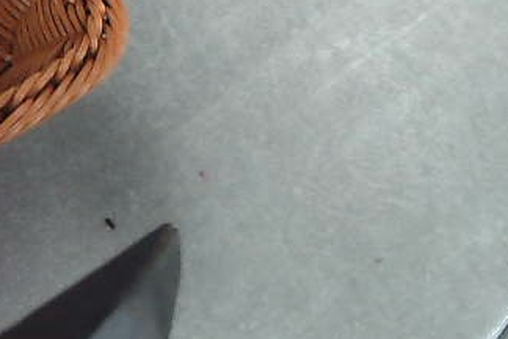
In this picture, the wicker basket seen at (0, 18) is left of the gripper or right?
Pretty sure it's left.

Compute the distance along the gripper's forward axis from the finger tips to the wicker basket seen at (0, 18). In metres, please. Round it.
Estimated 0.18 metres.

